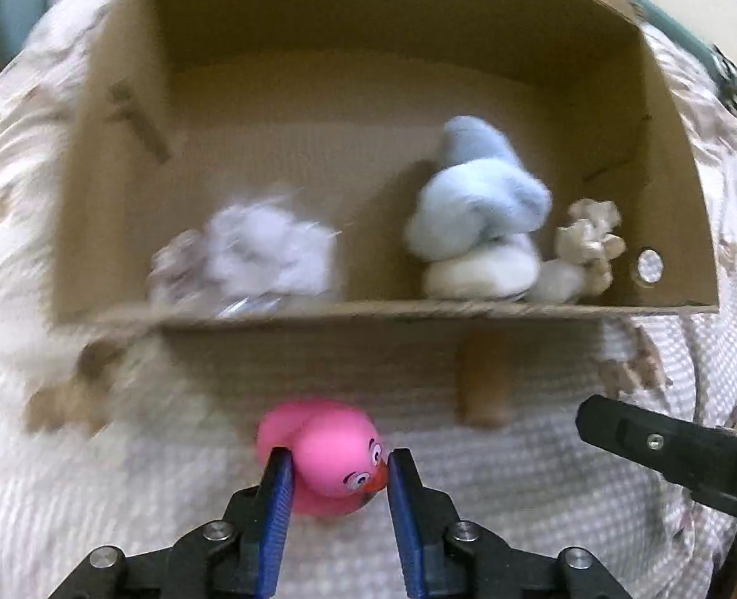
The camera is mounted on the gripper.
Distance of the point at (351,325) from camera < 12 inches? Yes
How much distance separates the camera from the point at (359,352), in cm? That's 17.6 centimetres.
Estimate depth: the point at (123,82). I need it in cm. It's about 11.6 centimetres away.
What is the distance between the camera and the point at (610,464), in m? Depth: 0.158 metres.
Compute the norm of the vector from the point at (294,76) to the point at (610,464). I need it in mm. Straight line: 282 millimetres.
